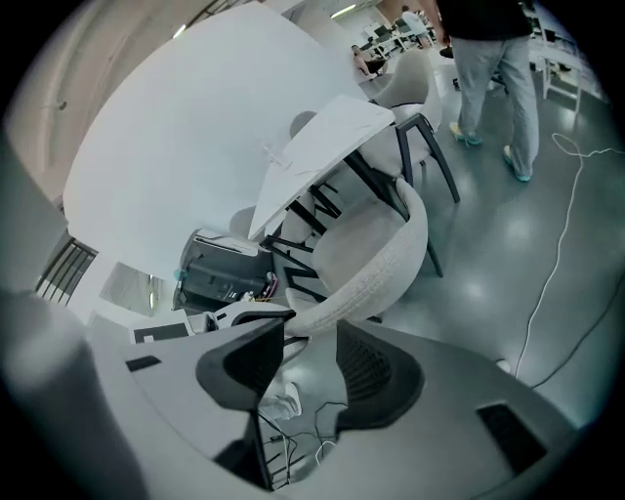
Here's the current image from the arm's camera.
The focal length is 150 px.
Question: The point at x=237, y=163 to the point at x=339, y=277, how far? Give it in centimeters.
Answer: Approximately 149.6 cm

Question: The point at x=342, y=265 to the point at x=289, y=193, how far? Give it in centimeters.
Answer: Approximately 35.1 cm

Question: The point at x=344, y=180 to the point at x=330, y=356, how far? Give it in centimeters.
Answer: Approximately 175.1 cm

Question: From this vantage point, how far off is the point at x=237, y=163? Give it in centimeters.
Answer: Approximately 130.8 cm

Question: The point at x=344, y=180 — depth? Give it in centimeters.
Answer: Approximately 158.5 cm

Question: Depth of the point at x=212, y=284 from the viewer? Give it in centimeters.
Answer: Approximately 142.5 cm

